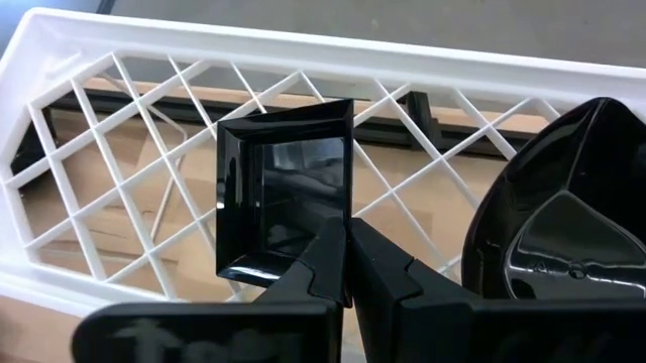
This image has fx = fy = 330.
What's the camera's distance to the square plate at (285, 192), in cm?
That's 13.3 cm.
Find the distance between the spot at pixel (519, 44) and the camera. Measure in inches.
It's roughly 48.0 in from the lens.
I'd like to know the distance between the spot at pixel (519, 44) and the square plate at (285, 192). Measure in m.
Somewhere around 1.417 m.
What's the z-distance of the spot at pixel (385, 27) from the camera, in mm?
About 1320 mm from the camera.
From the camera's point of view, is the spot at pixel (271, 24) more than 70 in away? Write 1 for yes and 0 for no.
0
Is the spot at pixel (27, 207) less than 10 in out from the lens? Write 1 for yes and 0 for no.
0
